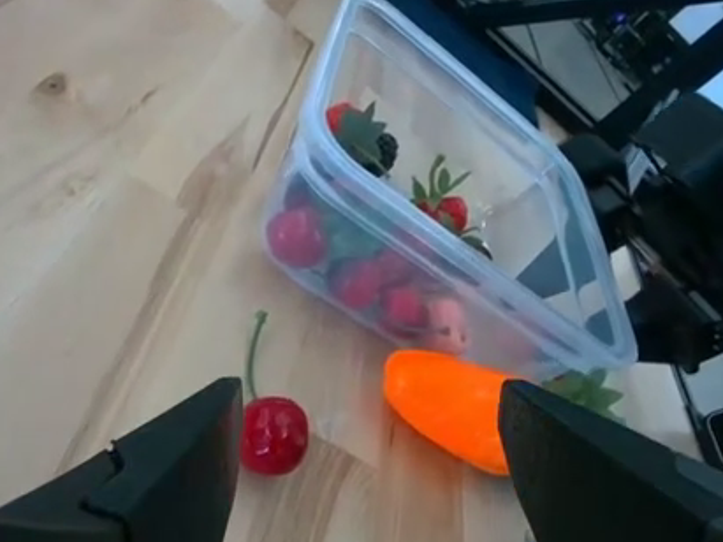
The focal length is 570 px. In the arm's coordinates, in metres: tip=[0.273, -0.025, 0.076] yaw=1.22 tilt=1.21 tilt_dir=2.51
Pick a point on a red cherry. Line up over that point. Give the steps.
Red cherry: pixel (275, 435)
Where the gripper would land: (214, 517)
Error right in the image ≈ 0.008 m
Error up in the image ≈ 0.020 m
Image right, in the arm's axes = (cos(yaw), sin(yaw)) = (cos(1.22), sin(1.22)) = (0.344, 0.939)
Image up, in the arm's axes = (-sin(yaw), cos(yaw)) = (-0.939, 0.344)
Move = error right · image right + error up · image up = 0.008 · (0.344, 0.939) + 0.020 · (-0.939, 0.344) = (-0.016, 0.014) m
Goal = tip + move = (0.273, -0.025) + (-0.016, 0.014) = (0.257, -0.011) m
Distance to move = √((-0.016)² + 0.014²) = 0.021 m
Lined up before the move (within 0.02 m)? 0.021 ≥ 0.02, so no
